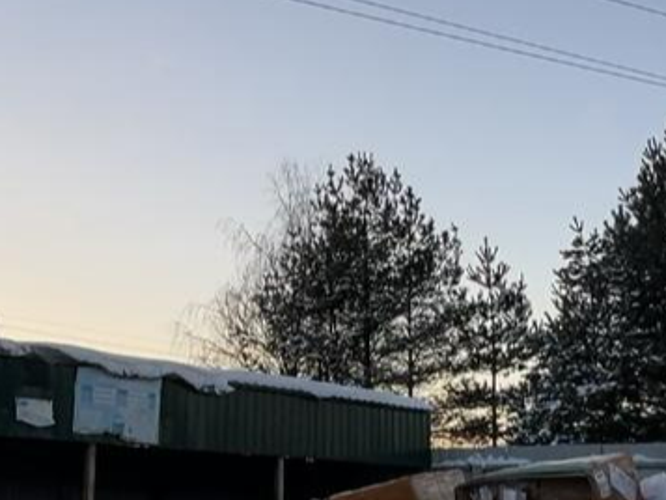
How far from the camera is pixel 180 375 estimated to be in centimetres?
1164

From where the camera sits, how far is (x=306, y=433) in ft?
43.4

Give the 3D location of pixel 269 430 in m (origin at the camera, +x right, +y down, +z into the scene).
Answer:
(-0.71, 1.98, 12.69)

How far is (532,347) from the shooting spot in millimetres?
30137

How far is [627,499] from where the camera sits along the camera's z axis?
5.41 meters

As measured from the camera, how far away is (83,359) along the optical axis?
10.7 metres

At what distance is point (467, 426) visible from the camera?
30.5m

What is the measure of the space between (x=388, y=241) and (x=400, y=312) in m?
1.87

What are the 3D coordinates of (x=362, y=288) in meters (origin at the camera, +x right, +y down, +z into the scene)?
(0.70, 1.02, 30.14)

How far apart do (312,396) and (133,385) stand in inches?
108

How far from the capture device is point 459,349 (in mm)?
30243

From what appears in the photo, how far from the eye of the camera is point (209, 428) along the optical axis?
39.2 feet

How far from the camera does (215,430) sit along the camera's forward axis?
1201 centimetres

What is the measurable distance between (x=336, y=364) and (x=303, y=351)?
1.00m

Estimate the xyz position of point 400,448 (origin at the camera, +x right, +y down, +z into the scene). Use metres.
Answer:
(0.82, 2.51, 14.72)
